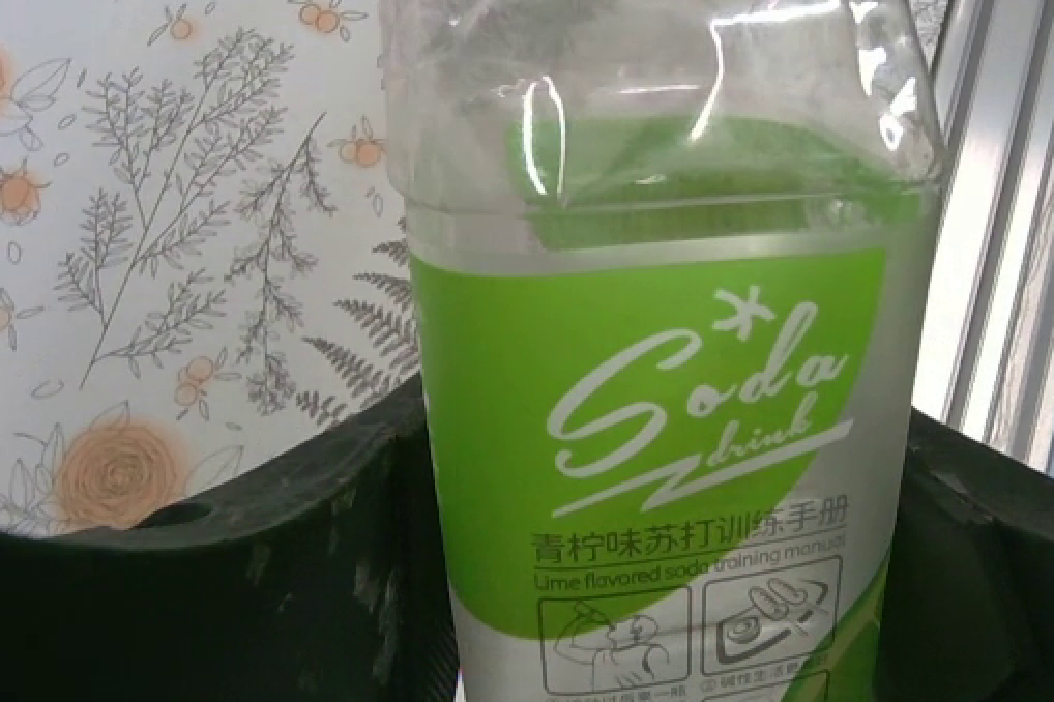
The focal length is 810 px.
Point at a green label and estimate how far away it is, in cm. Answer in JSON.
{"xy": [628, 400], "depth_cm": 7.2}
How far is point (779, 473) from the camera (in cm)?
7.6
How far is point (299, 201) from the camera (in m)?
0.33
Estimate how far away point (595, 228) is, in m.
0.07
